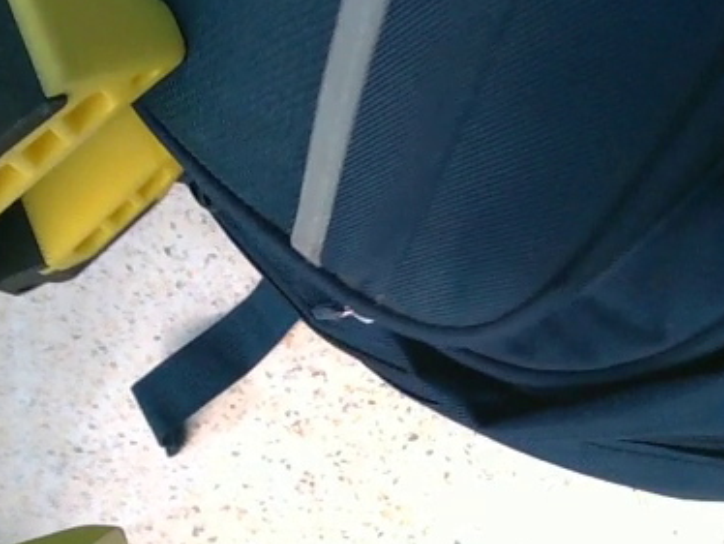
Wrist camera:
**Question:** Camera-to-dark strap at pixel (211,364) range in cm?
**Answer:** From where the picture was taken, the dark strap at pixel (211,364) is about 31.3 centimeters away.

**Question:** I want to know how far the surface at (535,140) is from the dark strap at pixel (211,364). Measure in cm.
**Answer:** A straight line from the surface at (535,140) to the dark strap at pixel (211,364) would be 20.9 centimeters long.

**Question:** What's the distance to the surface at (84,45) from the camera position in cm?
**Answer:** The camera sees the surface at (84,45) at a depth of 15.5 centimeters.

**Question:** How far does the surface at (622,366) lie from the point of view of this shot in cm?
**Answer:** The distance between the lens and the surface at (622,366) is 16.5 centimeters.

**Question:** What's the z-distance of the surface at (496,99) from the camera in cm?
**Answer:** The depth at the surface at (496,99) is 13.4 centimeters.

**Question:** Of the surface at (266,95) and the surface at (111,188), which has the smaller depth?
**Answer:** The surface at (266,95) and the surface at (111,188) differ in depth, and the closer of them is the surface at (266,95).

**Question:** How far away from the viewer does the surface at (523,273) sit in cm?
**Answer:** The camera is separated from the surface at (523,273) by 15.2 centimeters.

**Question:** Compute the depth of the surface at (535,140) in camera coordinates. Measure in cm.
**Answer:** The distance between the lens and the surface at (535,140) is 13.6 centimeters.

